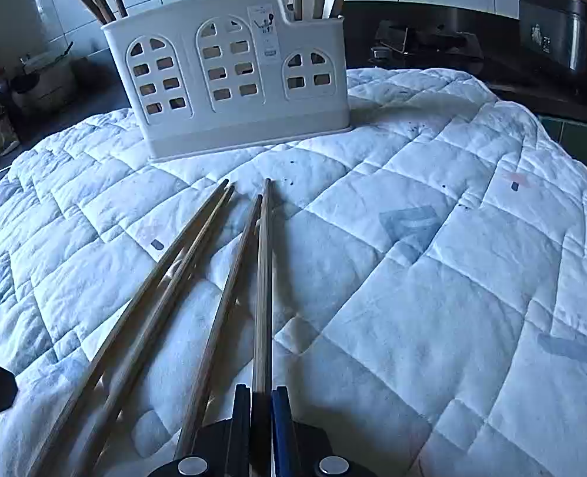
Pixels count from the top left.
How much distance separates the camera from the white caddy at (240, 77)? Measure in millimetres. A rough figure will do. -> 278
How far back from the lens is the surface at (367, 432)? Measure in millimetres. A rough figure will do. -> 116
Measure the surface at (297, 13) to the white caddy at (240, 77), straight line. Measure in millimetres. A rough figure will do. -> 73
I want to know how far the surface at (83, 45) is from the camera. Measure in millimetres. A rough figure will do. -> 874
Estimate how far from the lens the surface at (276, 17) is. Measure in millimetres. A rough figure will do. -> 248
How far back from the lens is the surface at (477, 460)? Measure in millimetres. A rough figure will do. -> 101
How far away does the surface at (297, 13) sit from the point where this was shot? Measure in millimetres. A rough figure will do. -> 252
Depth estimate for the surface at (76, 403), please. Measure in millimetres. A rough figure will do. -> 127
